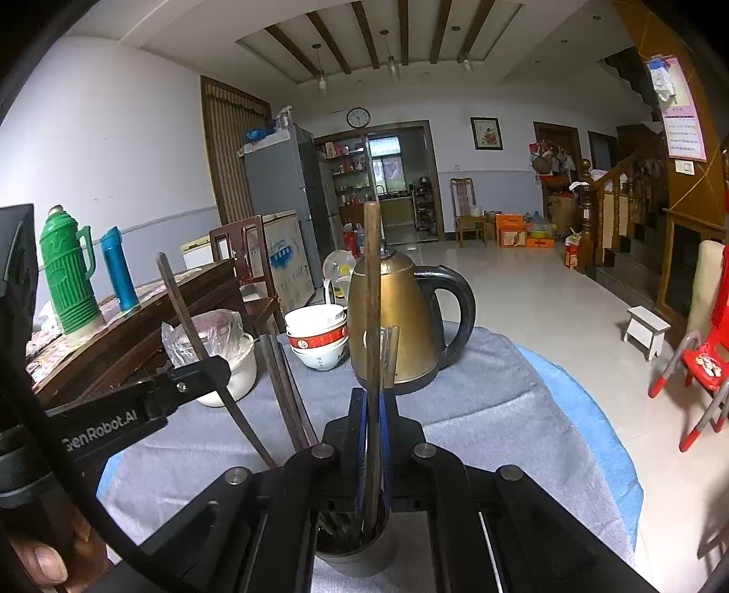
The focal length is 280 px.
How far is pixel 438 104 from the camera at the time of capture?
3309 millimetres

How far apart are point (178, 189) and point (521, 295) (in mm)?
2889

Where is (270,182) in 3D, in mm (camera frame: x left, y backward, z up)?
(1004, -2501, 1428)

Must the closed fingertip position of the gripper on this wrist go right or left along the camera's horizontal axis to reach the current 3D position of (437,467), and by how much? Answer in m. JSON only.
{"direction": "right", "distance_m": 0.019}

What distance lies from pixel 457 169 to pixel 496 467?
4519mm

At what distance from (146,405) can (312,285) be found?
2.76 m

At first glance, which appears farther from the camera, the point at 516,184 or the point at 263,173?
the point at 516,184

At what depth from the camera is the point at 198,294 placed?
2.324ft

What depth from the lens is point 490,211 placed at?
395.7 centimetres

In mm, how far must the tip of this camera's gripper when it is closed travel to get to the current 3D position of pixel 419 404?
310

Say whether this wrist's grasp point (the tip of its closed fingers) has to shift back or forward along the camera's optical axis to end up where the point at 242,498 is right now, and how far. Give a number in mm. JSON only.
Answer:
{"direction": "back", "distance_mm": 72}

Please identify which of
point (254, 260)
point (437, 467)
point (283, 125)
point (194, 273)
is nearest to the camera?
point (437, 467)

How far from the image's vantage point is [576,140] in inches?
122.02

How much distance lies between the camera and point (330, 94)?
128.93 inches

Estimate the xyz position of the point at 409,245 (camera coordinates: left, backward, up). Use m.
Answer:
(-0.655, -4.327, 1.215)

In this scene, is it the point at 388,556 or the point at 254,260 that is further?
the point at 254,260

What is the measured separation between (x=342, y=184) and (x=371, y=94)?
1.65 meters

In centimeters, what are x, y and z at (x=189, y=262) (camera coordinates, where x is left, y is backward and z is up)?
(121.0, -158.2, 39.8)

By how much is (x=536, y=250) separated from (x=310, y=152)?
3.12 m

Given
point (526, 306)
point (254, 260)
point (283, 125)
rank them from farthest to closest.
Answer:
point (283, 125) → point (526, 306) → point (254, 260)

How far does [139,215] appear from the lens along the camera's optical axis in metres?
1.25

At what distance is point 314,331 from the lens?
0.48 meters

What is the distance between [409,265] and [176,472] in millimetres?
497

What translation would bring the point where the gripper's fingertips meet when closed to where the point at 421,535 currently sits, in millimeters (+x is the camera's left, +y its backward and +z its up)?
(-54, -97, -186)

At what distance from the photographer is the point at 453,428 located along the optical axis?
14.04 inches

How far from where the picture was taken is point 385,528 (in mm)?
165

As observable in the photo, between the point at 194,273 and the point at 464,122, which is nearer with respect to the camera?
the point at 194,273
